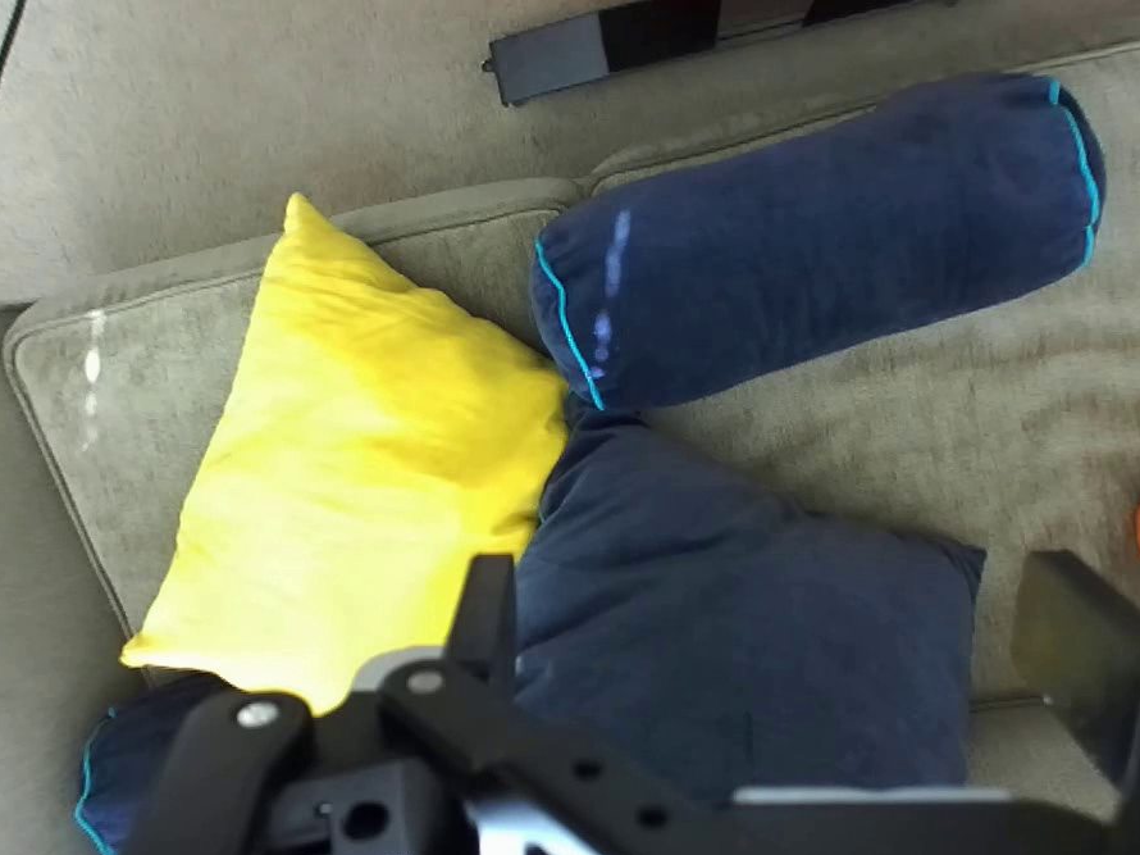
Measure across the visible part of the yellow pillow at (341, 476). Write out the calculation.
Actual size ≈ 28.3 cm
Endpoints: (215, 430), (523, 544)
Size in the image = √((523 − 215)² + (544 − 430)²) = 328 px
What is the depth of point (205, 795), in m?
0.09
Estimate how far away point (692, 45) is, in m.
1.10
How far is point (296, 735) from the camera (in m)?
0.10
